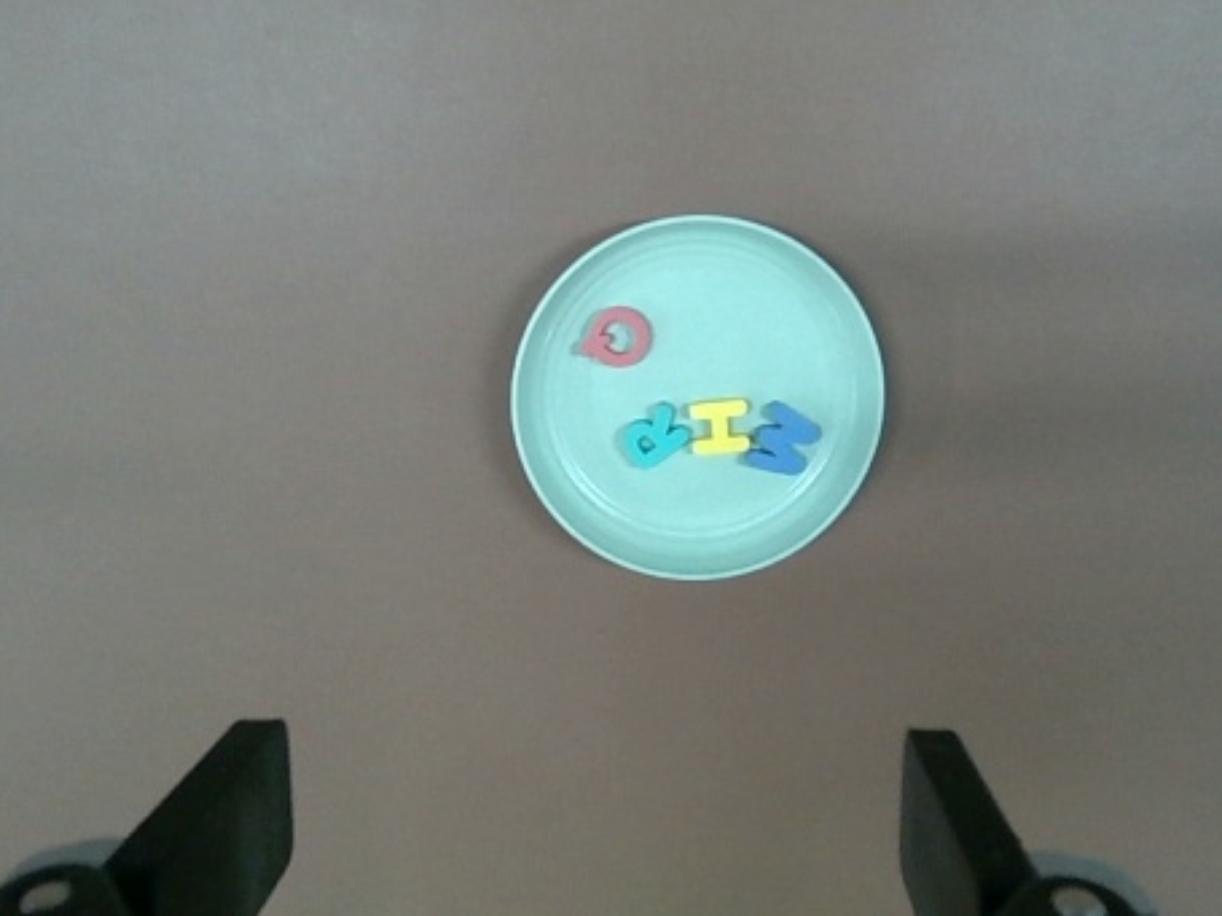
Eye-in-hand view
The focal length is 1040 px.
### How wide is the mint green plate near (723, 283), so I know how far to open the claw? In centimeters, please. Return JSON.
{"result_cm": 20.1}

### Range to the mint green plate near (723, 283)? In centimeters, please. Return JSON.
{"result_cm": 56.4}

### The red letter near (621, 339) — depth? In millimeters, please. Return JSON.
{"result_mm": 567}

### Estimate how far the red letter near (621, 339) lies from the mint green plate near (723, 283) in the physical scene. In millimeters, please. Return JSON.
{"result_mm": 63}

